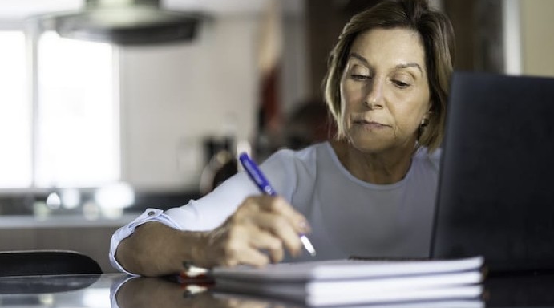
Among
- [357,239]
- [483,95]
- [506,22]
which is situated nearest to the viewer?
[483,95]

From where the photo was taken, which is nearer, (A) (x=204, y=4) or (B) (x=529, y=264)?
(B) (x=529, y=264)

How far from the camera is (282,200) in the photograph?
1046 millimetres

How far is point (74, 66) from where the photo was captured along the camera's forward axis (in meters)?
9.64

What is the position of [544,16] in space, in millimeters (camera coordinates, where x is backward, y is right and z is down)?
(-3216, 919, -472)

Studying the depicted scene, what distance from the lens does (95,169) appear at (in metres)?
9.71

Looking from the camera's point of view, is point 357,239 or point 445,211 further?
point 357,239

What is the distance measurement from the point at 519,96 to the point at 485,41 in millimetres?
2646

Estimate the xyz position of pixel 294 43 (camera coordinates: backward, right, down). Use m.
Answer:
(-9.76, 0.18, -1.15)

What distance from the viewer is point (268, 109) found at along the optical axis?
8.38m

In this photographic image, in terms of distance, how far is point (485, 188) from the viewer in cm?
110

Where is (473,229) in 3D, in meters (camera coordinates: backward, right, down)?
(-1.11, 0.23, 0.09)

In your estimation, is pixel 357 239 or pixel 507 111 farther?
pixel 357 239

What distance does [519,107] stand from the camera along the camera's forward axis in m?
1.11

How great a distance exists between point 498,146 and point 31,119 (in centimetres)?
884

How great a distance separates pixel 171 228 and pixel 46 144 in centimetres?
850

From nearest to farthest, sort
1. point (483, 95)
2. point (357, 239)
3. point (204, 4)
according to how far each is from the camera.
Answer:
point (483, 95) < point (357, 239) < point (204, 4)

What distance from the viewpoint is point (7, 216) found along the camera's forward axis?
16.0 feet

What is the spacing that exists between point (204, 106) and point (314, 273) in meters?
8.99

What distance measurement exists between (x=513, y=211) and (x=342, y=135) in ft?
2.13

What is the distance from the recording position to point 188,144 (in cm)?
987

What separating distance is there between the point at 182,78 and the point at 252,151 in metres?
1.59

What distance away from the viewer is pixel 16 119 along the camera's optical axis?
953 centimetres
